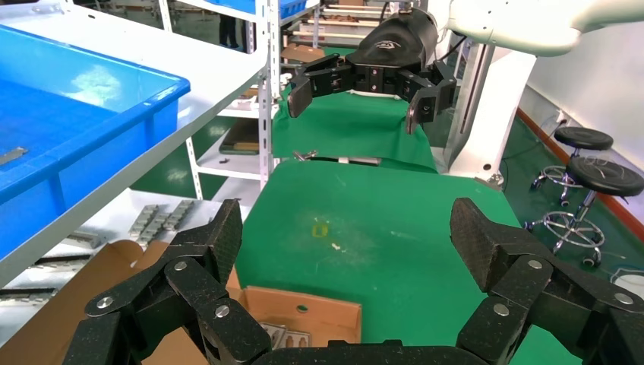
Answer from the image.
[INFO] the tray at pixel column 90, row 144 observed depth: 0.9 feet
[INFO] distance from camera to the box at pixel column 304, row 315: 1.7 feet
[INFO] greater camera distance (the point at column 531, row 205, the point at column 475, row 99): The point at column 531, row 205
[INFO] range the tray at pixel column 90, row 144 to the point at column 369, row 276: 1.5 feet
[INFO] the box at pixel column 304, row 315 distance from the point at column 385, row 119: 3.3 feet
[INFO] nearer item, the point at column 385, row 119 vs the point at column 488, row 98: The point at column 385, row 119
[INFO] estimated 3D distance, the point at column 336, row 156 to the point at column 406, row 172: 1.8 feet
